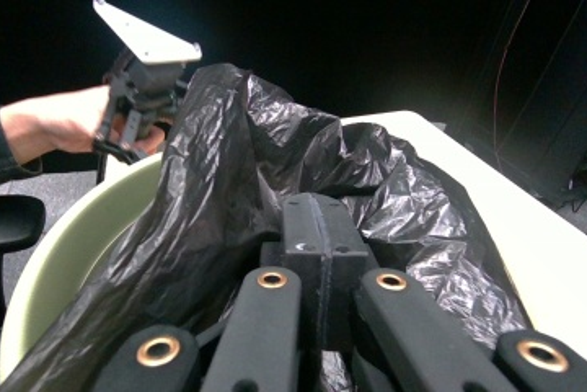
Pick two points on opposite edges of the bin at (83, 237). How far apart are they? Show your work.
Real span ≈ 11.0 cm
Opposite edges: (0, 340), (141, 164)
Span in the image = √((141 − 0)² + (340 − 164)²) = 226 px
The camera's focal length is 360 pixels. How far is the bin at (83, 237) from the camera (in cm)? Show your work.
Distance = focal length × real span / span in the image = 360 × 11.0 / 226 = 17.5 cm
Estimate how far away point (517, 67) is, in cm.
135.4
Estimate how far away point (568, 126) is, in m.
1.321
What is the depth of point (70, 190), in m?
1.535
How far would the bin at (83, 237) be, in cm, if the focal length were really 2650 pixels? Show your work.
Distance = focal length × real span / span in the image = 2650 × 11.0 / 226 = 129.0 cm
